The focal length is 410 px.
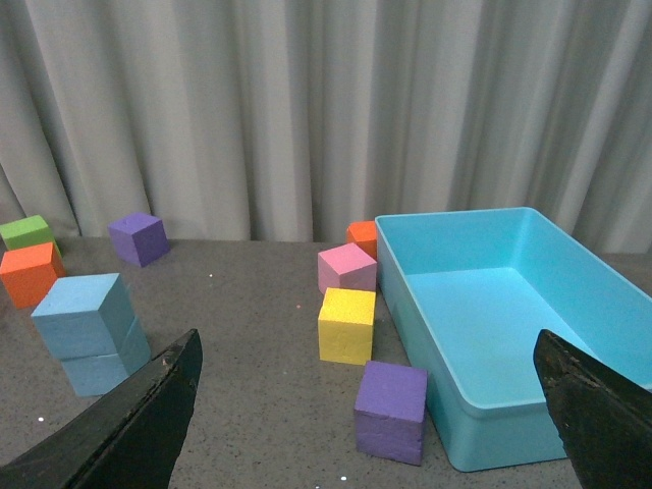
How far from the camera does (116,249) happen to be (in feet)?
2.16

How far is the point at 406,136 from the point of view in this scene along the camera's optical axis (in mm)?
695

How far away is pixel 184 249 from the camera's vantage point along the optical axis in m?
0.70

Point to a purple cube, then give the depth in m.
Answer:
(390, 410), 0.339 m

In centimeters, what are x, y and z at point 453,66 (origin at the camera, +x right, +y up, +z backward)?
(18.3, 26.3, -58.0)

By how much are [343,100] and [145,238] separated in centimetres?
38.1

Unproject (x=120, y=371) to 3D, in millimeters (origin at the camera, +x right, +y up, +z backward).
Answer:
(-211, -125, -412)

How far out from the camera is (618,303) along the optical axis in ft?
1.43

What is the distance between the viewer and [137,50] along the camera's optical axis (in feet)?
1.93

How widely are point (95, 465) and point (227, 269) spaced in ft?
1.95

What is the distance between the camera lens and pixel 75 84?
0.58 m

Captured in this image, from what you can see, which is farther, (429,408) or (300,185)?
(300,185)

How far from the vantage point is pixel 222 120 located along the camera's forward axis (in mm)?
622

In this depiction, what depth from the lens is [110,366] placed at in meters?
0.41

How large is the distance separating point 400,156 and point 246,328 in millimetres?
403

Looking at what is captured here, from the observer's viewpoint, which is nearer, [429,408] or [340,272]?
[429,408]

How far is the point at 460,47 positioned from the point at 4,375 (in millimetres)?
704

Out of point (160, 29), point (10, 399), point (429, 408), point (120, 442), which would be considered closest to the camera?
point (120, 442)
